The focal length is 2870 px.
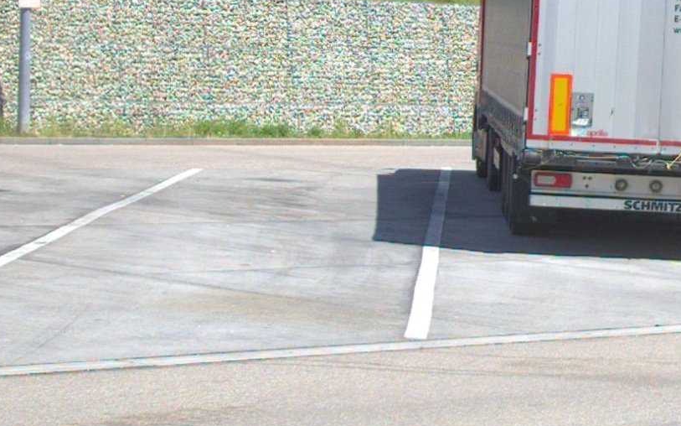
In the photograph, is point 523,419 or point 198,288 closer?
point 523,419

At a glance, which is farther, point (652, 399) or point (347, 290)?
point (347, 290)

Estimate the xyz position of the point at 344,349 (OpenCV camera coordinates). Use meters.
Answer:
(0.03, 0.86, 18.35)

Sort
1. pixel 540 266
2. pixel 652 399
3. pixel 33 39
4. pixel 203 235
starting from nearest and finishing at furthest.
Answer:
pixel 652 399
pixel 540 266
pixel 203 235
pixel 33 39

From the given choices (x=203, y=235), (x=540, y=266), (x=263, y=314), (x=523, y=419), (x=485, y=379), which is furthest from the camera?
(x=203, y=235)

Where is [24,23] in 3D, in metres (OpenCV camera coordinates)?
(-5.36, -3.21, 49.00)

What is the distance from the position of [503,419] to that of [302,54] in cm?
3928

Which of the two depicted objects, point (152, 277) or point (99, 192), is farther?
point (99, 192)

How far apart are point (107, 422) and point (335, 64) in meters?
40.0

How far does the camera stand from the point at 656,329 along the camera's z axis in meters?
20.5

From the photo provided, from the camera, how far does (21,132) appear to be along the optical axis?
46925 mm

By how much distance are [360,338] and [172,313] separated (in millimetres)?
1692

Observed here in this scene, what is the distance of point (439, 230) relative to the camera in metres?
29.3

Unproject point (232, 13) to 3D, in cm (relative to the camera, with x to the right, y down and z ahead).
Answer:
(-196, -357, 5200)

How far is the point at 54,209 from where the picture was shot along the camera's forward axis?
29998 mm

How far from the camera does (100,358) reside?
17.3m

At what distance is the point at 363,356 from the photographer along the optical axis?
1771 cm

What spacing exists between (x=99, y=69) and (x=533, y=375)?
3395 centimetres

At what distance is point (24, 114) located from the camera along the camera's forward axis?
48.6m

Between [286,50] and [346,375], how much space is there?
120 ft

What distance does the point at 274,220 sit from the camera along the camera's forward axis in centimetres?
2983

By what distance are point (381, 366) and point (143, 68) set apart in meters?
33.8

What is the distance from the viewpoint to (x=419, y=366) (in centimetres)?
1710
